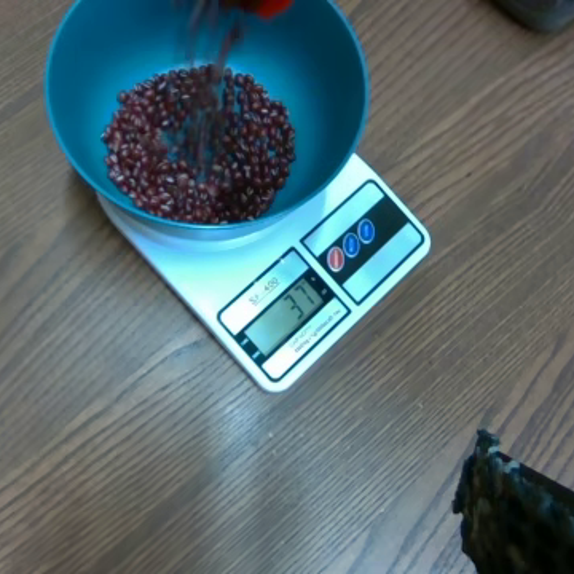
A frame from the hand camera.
how far sideways is the scale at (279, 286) from the tool tip
Right 3.7 cm
How much lateral travel brings the tool tip in line with the bowl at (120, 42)?
Left 6.0 cm
Measured only along the gripper's pointing direction, how far away from the fingertips is the scale?
22.1 cm
please estimate depth for the bowl
30.9 cm
